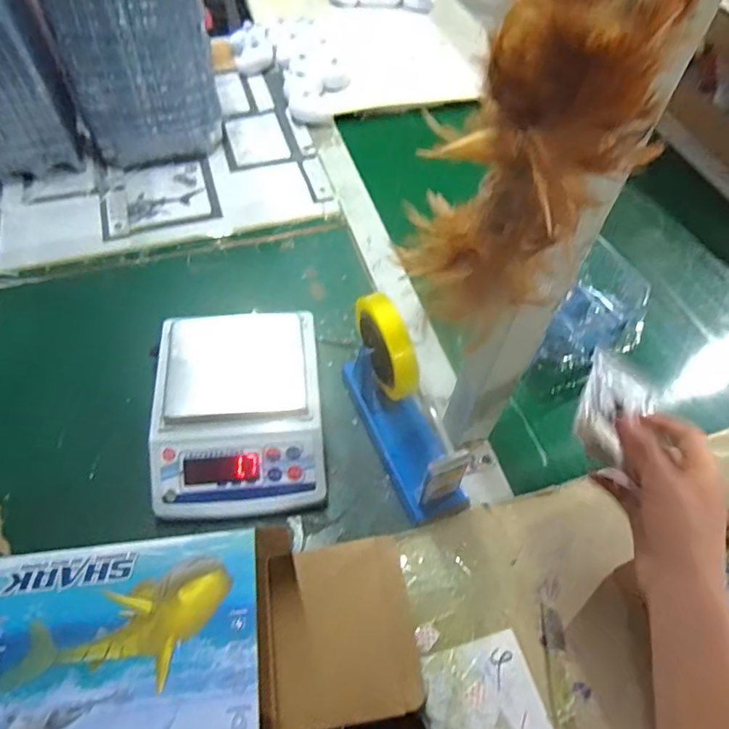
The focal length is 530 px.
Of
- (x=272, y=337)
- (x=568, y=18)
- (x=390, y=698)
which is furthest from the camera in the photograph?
(x=272, y=337)

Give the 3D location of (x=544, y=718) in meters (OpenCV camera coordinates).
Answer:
(0.155, 0.305, 0.458)

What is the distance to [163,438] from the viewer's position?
1.765 ft

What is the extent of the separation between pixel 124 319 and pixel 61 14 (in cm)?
38.7

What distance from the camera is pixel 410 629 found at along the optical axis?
487mm

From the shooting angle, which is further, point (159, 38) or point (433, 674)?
point (159, 38)

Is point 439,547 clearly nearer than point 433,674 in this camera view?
No

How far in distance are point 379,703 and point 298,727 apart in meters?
0.071

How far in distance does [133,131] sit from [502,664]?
0.841 m

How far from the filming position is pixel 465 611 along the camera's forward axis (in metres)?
0.499

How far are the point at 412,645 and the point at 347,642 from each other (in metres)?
0.058

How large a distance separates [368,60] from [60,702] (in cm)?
109.6

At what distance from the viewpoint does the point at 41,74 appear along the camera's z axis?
71.6cm

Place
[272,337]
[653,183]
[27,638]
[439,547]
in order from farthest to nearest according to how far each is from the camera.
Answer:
[653,183] > [272,337] > [439,547] > [27,638]

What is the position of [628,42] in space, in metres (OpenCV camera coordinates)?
(0.100, -0.122, 0.202)

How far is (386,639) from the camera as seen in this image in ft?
1.580

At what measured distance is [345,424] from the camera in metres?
0.625

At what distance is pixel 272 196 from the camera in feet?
2.756

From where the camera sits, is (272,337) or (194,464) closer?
(194,464)

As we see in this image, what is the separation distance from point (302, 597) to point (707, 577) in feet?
1.100

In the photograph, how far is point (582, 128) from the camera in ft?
0.748

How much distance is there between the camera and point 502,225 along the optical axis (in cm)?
30.2

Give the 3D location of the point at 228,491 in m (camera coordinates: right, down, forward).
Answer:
(-0.139, 0.130, 0.541)
